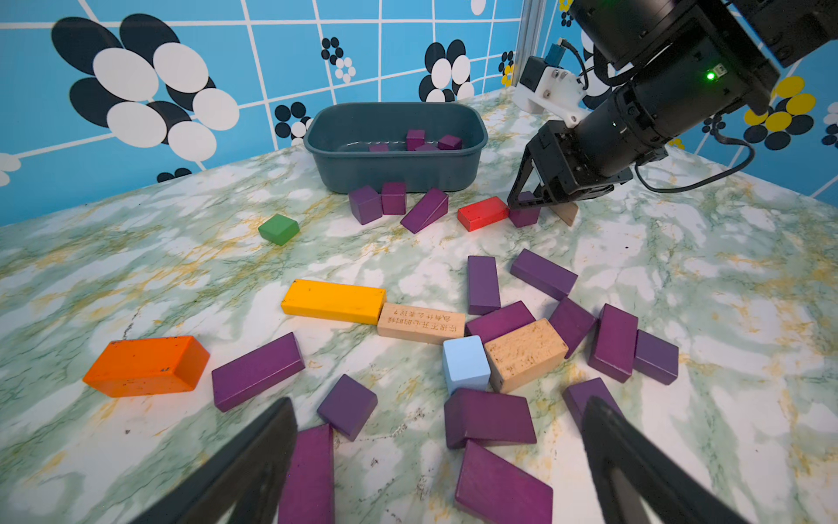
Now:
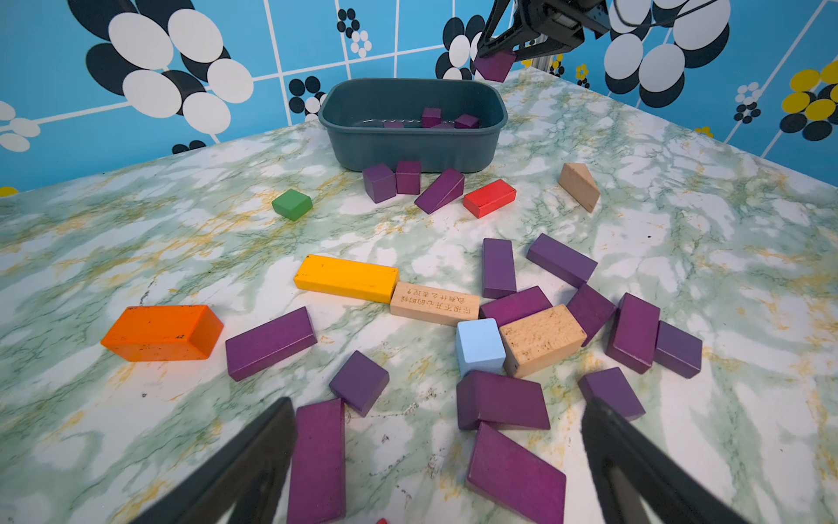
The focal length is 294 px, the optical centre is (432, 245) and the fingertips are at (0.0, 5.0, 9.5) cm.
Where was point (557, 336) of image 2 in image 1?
[539, 349]
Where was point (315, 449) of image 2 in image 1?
[304, 477]
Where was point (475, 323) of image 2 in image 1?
[461, 341]
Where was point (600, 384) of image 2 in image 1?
[583, 396]
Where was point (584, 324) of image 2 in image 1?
[565, 337]
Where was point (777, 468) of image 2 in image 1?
[753, 469]
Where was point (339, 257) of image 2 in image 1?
[326, 280]
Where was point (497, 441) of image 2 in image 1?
[484, 458]
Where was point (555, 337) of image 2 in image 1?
[538, 351]
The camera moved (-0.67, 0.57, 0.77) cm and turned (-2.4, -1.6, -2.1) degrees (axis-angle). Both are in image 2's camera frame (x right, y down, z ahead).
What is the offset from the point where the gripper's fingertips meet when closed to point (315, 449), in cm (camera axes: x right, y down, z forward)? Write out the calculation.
Match in image 1: (304, 477)
Lens distortion: small
Corrected for the turn = (304, 477) rotated by (2.4, 1.6, 2.1) degrees = (310, 451)
Parallax in x = 310 - 315 = -5 px, too small to triangulate
Estimated depth ~ 17.9 cm
Right of the camera ~ -7.2 cm
Down from the camera ~ 11.7 cm
Offset = (right, down, depth) - fingertips = (-7.2, 11.7, 17.9) - (0.0, 5.0, 9.5) = (-7.2, 6.7, 8.4) cm
Between the fingers? no
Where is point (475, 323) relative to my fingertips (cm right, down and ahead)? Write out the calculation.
Match in image 1: (461, 341)
Lens distortion: small
Corrected for the turn = (461, 341) rotated by (2.4, 1.6, 2.1) degrees = (466, 329)
Parallax in x = 466 - 475 = -9 px, too small to triangulate
Estimated depth ~ 22.2 cm
Right of the camera ~ 3.2 cm
Down from the camera ~ 5.5 cm
Offset = (right, down, depth) - fingertips = (3.2, 5.5, 22.2) - (0.0, 5.0, 9.5) = (3.2, 0.5, 12.7) cm
Between the fingers? no
